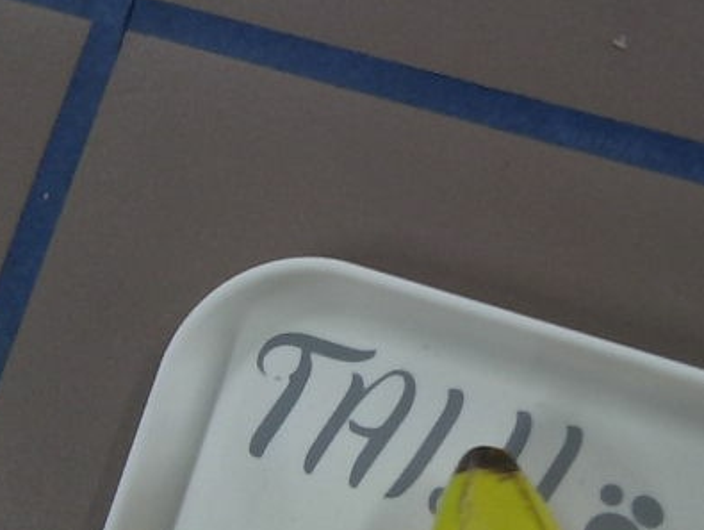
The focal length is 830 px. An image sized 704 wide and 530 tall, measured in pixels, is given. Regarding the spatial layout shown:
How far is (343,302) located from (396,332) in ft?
0.047

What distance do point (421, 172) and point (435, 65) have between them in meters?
0.027

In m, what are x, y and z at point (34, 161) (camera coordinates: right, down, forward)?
(-0.080, -0.026, 0.221)

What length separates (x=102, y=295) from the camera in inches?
8.32

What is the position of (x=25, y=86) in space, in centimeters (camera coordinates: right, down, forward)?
(-8.4, -4.6, 22.5)

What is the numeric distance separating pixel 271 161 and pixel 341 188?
1.9 centimetres

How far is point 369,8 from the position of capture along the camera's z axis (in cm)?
21.1

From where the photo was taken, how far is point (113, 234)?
21.4 cm

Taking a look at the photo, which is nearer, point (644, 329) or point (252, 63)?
point (644, 329)

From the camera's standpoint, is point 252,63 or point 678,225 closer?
point 678,225

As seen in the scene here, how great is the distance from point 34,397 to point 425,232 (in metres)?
0.103

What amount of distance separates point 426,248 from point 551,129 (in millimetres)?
42

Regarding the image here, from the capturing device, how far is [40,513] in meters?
0.204

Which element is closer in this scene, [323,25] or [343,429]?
[343,429]

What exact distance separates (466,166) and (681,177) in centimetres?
5.1

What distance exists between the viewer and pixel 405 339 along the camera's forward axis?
7.59 inches

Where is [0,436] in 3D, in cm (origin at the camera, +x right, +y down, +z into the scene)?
(-8.5, 4.2, 21.0)

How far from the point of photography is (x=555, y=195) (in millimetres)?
195

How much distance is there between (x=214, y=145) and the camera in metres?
0.213

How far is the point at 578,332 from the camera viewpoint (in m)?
0.189

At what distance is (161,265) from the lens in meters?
0.210
